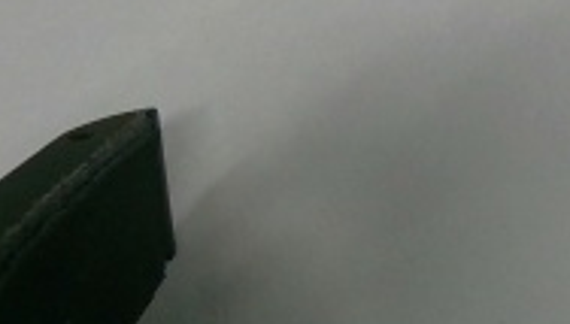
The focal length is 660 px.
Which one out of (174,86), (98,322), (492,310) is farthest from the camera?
(174,86)

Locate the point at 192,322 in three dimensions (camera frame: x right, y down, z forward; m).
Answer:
(-0.013, 0.024, 0.109)

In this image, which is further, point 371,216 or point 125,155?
point 371,216

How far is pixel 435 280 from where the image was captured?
104 mm

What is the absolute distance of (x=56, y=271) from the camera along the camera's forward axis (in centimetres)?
7.2

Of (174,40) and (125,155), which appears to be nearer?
(125,155)

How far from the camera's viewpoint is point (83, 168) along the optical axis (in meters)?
0.08

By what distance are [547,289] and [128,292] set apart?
0.06 meters

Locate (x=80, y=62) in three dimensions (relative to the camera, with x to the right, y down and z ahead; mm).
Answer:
(-36, -19, 128)

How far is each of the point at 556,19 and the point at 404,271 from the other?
0.05 m

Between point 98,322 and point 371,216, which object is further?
point 371,216

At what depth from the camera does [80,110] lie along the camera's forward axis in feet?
0.41

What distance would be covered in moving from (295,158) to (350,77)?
0.69 inches

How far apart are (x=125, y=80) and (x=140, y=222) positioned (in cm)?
4.5

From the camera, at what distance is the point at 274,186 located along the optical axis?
0.372 ft

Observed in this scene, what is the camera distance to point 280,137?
0.380 feet

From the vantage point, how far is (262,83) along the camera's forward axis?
120mm

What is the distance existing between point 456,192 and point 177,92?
2.06 inches

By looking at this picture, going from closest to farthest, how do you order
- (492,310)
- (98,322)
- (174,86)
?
(98,322) → (492,310) → (174,86)

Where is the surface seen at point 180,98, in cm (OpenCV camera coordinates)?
(-1.8, -1.1, 12.2)

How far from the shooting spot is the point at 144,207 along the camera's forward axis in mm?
88

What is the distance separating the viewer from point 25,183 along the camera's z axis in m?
0.08
